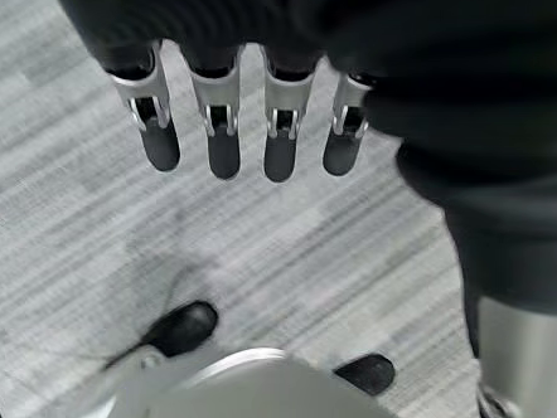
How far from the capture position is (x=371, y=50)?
0.222ft

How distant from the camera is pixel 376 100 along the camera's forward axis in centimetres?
8.0

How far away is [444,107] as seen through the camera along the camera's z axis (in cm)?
7.3

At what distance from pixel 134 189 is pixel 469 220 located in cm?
57.9

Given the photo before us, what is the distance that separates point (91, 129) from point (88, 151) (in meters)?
0.04

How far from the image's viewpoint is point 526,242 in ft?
0.24

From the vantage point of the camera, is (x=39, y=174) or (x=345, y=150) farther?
(x=39, y=174)

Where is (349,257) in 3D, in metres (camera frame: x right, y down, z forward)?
(0.112, 0.079, 0.622)

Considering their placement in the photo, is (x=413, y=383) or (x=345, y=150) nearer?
(x=345, y=150)

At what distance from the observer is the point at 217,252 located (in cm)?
59.7

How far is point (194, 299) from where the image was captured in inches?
22.98

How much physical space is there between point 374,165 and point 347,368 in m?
0.33

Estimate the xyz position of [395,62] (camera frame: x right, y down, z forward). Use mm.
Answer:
(20, -25, 70)

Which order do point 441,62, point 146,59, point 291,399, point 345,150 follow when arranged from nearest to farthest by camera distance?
point 441,62
point 146,59
point 345,150
point 291,399

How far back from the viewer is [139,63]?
0.11 metres

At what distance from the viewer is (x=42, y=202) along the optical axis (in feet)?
1.90

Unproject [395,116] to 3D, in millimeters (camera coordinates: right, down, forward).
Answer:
(22, -18, 79)

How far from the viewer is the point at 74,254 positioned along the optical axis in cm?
57.3

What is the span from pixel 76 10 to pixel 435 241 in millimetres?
646

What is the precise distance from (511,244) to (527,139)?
20mm

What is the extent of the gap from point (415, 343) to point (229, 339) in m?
0.30

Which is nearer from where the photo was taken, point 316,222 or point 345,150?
point 345,150

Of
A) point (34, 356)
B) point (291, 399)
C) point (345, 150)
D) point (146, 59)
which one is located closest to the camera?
point (146, 59)
